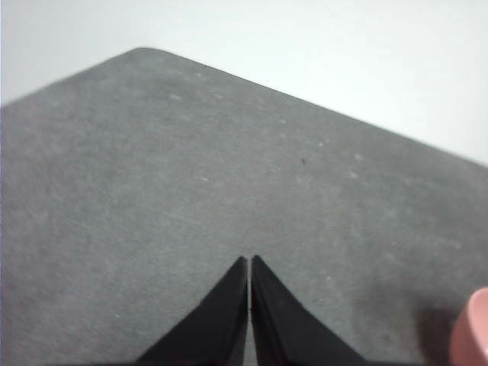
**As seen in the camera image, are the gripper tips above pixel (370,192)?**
no

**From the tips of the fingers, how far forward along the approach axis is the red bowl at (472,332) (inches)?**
approximately 3.1 inches

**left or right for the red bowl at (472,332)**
right

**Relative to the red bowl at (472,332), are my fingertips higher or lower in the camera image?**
higher

